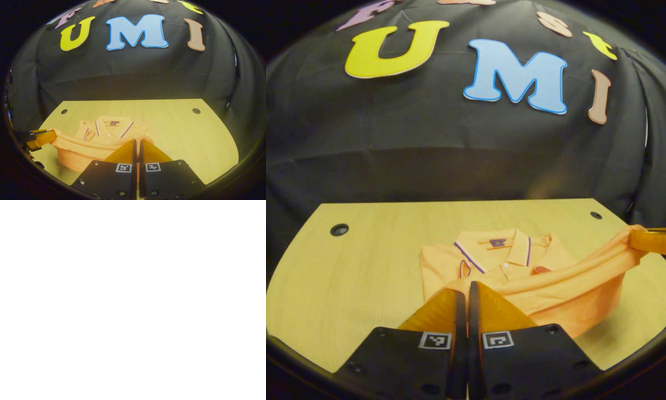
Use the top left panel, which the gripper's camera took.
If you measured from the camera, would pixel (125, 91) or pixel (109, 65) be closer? Pixel (109, 65).
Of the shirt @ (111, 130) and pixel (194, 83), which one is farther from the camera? Pixel (194, 83).
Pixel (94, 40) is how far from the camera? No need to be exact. 39cm.
